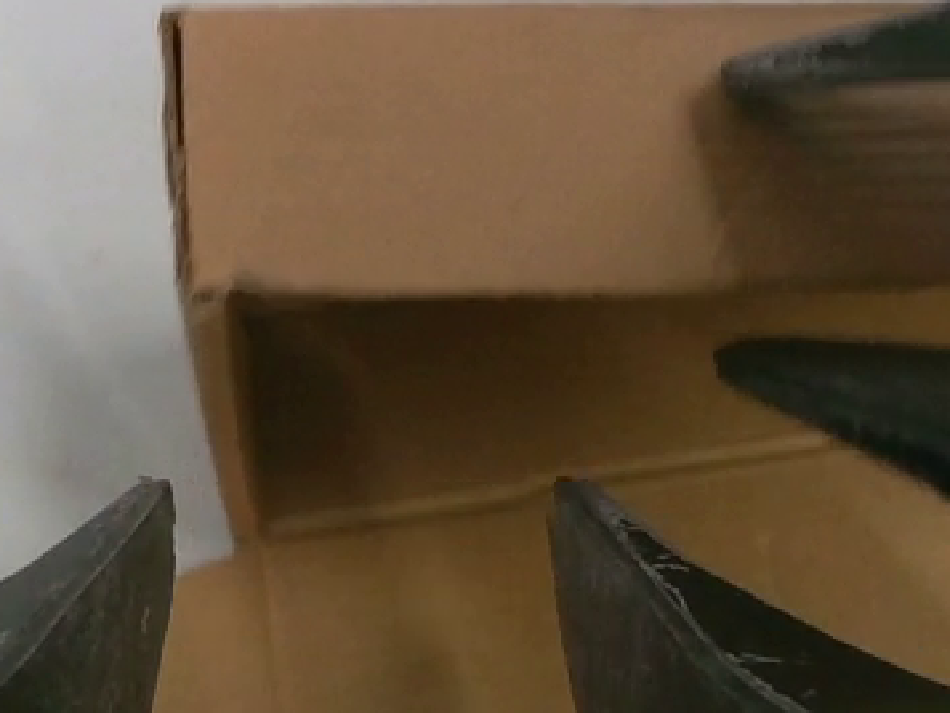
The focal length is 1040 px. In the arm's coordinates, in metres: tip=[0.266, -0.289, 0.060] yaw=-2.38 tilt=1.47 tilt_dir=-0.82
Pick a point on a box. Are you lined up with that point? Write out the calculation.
Box: pixel (480, 232)
Spot straight below the gripper: (355, 569)
Gap right in the image ≈ 0.014 m
Gap up in the image ≈ 0.015 m
Image right, in the arm's axes = (cos(yaw), sin(yaw)) = (cos(-2.38), sin(-2.38)) = (-0.724, -0.690)
Image up, in the arm's axes = (-sin(yaw), cos(yaw)) = (0.690, -0.724)
Move = gap right × image right + gap up × image up = 0.014 × (-0.724, -0.690) + 0.015 × (0.690, -0.724) = (0.000, -0.021) m
Target = tip + move = (0.266, -0.289) + (0.000, -0.021) = (0.266, -0.310) m
Length of the move = √(0.000² + (-0.021)²) = 0.021 m
Lined up (within 0.02 m)? 0.021 ≥ 0.02, so no
